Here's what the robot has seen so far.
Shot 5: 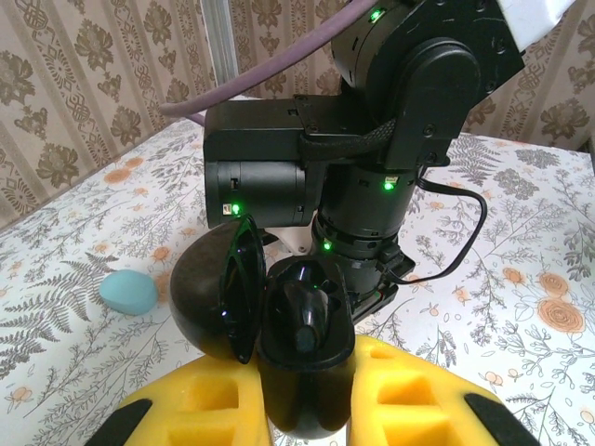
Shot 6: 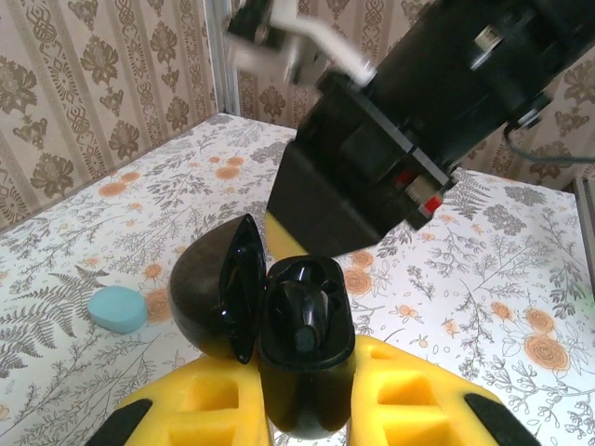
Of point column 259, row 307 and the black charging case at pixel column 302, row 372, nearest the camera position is the black charging case at pixel column 302, row 372.
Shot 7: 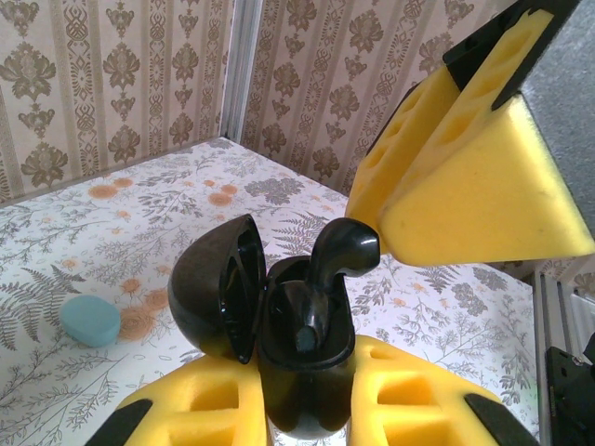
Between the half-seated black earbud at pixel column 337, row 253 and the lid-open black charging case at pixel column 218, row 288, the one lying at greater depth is the half-seated black earbud.
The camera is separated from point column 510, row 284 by 0.627 m.
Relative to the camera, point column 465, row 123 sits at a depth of 0.080 m.
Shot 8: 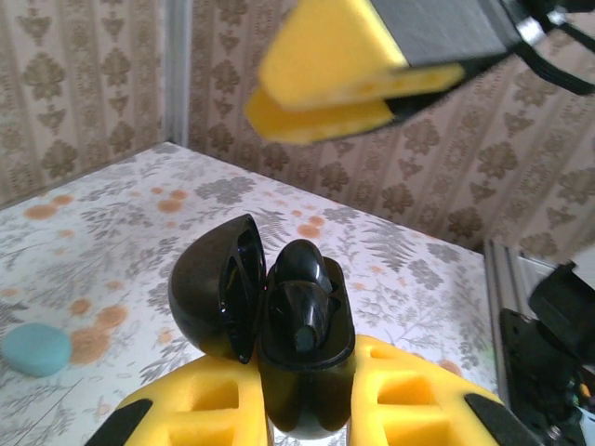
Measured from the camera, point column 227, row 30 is 0.723 m away.
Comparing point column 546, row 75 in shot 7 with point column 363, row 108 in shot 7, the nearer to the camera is point column 546, row 75 in shot 7.
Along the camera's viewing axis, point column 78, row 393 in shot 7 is 0.318 m out.
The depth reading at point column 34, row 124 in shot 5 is 0.518 m.
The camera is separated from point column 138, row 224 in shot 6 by 0.503 m.
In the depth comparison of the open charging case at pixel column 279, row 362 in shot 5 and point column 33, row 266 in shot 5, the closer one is the open charging case at pixel column 279, row 362 in shot 5.
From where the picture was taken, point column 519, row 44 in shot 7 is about 0.079 m away.
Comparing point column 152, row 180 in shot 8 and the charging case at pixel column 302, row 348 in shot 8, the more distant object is point column 152, row 180 in shot 8.
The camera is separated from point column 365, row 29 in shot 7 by 0.665 m.
